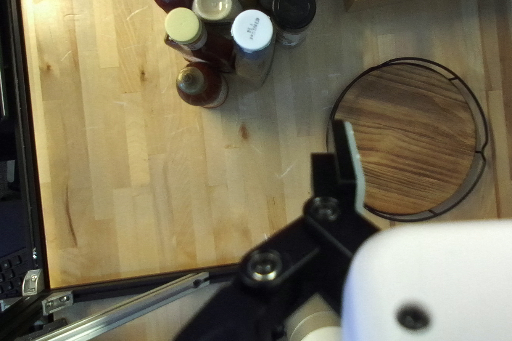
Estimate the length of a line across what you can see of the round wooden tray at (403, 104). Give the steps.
Real size ≈ 24.8 cm
Edges: (386, 62), (444, 212)
Size in pixels = √((444 − 386)² + (212 − 62)²) = 161 px
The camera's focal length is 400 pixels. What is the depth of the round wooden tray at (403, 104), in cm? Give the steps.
Distance from the camera = focal length × real size ÷ size in pixels = 400 × 24.8 ÷ 161 = 61.6 cm
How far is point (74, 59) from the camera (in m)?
0.594
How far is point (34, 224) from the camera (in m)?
0.587
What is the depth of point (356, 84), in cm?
60.8
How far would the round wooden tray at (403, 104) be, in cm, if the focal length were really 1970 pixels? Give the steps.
Distance from the camera = focal length × real size ÷ size in pixels = 1970 × 24.8 ÷ 161 = 303.5 cm
